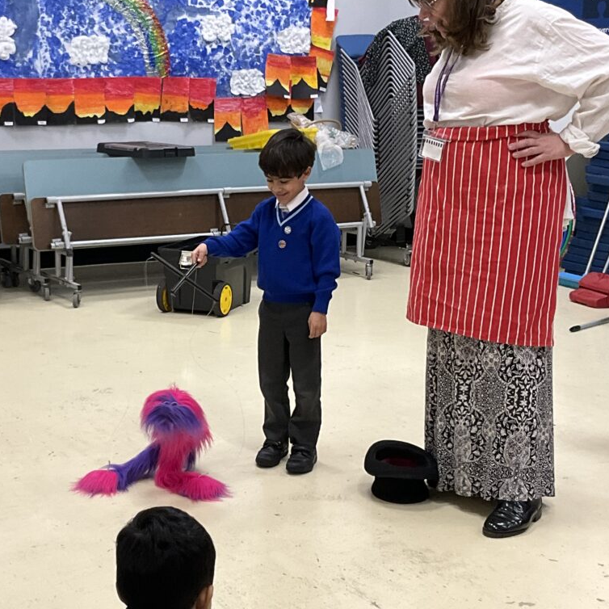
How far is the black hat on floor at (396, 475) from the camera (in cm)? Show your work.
Edge pixels: (364, 468), (437, 468)
Real size: about 22.1 cm
Size in the image = 437 - 364 = 73 px
Focal length: about 1040 px
Depth = focal length * real size / size in the image = 1040 * 22.1 / 73 = 314.8 cm
